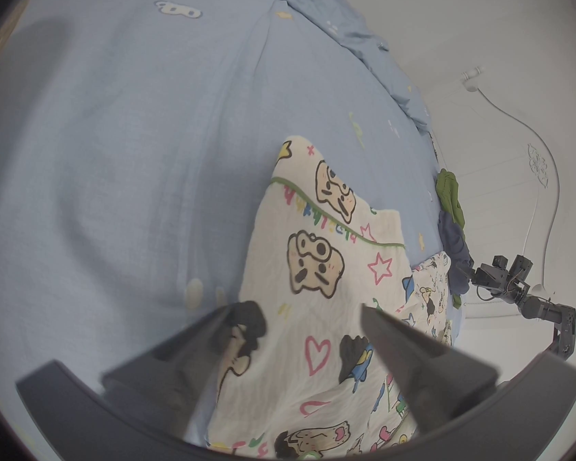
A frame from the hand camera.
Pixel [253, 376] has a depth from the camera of 70 mm.
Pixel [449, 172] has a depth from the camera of 469 mm.
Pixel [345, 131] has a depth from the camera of 174 mm.
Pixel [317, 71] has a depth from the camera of 172 mm.
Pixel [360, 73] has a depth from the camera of 283 mm.
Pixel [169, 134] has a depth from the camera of 73 mm.
